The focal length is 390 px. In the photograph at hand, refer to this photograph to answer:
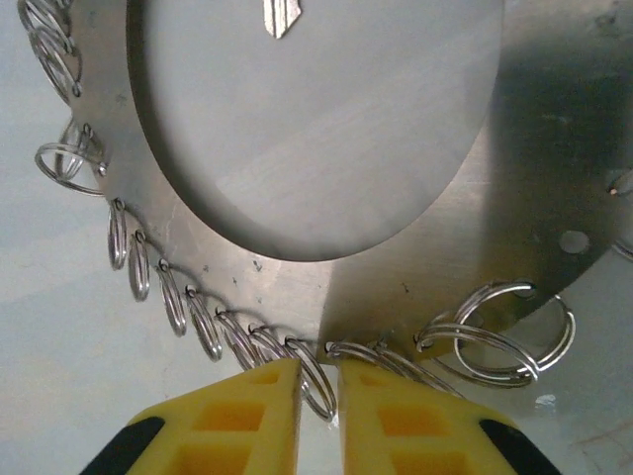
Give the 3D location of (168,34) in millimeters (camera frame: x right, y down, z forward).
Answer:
(-38, -53, 101)

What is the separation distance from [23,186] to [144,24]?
94 millimetres

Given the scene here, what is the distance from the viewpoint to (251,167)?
10.1 cm

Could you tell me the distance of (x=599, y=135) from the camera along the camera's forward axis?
0.061m

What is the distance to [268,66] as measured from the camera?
0.091 meters

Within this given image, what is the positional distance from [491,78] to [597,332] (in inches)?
2.07

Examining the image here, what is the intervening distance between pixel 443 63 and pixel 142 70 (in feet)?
0.262

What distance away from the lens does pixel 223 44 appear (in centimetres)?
9.5

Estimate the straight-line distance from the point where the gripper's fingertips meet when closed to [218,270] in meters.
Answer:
0.040

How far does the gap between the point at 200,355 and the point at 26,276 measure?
10.2 cm

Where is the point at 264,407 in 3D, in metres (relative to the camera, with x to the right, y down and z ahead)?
(-0.009, 0.030, 0.068)

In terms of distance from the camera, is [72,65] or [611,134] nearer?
[611,134]

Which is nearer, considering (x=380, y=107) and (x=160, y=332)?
(x=380, y=107)

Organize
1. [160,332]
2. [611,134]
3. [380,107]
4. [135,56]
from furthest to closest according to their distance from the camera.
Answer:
[160,332], [135,56], [380,107], [611,134]

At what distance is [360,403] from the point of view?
6.9cm

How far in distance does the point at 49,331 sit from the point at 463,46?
0.653 ft

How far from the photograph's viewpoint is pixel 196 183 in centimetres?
11.0

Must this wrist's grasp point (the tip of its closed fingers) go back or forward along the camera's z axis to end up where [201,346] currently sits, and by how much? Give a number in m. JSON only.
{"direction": "forward", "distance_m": 0.037}

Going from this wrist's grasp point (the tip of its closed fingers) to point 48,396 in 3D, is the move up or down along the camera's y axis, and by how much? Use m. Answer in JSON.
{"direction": "down", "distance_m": 0.048}

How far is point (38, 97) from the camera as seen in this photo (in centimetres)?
13.3

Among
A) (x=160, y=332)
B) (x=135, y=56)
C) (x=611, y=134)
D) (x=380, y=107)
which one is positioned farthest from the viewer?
(x=160, y=332)

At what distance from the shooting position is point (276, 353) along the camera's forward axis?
0.099 meters

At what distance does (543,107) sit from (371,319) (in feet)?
0.170

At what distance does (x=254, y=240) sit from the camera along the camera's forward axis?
0.345 ft

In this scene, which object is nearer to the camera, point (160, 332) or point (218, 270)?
point (218, 270)

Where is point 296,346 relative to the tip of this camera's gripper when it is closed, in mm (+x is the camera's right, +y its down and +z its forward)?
(-6, -6, 3)

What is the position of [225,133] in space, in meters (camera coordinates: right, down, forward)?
(-0.024, -0.027, 0.102)
